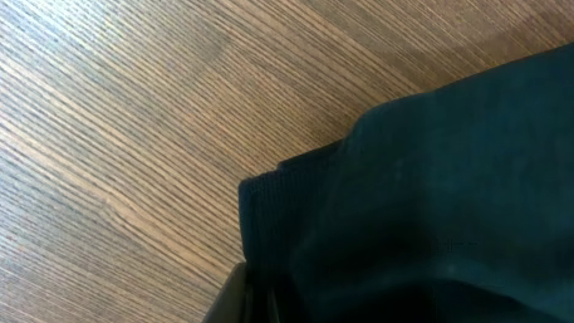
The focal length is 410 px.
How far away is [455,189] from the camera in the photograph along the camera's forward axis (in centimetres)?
20.9

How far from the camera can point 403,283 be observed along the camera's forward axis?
0.679 ft

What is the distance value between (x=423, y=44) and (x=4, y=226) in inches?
8.44

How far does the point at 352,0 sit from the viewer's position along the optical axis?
0.191 meters

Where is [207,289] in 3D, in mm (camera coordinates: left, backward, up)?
(39, -202, -63)

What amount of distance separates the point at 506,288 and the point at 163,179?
185 mm

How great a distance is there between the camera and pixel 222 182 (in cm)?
19.4

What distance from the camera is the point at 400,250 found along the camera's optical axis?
0.668 feet

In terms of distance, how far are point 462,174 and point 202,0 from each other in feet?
0.493

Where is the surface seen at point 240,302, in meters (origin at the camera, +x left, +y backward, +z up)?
(0.008, -0.074, -0.025)

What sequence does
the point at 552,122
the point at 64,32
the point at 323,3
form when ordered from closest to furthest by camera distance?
the point at 64,32 → the point at 323,3 → the point at 552,122

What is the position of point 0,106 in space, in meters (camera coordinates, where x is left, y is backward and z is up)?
(0.122, -0.166, 0.023)

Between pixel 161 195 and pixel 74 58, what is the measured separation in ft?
0.234

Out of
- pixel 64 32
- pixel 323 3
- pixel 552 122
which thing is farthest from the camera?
pixel 552 122

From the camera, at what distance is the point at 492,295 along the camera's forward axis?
0.222m

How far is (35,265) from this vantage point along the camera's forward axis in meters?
0.181

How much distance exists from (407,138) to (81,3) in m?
0.159

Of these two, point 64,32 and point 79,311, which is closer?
point 64,32

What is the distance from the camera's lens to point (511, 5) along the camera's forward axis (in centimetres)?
21.0

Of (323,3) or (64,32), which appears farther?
(323,3)

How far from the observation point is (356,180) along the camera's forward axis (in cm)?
19.2

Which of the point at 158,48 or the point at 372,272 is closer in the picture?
the point at 158,48

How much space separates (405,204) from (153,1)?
149 millimetres
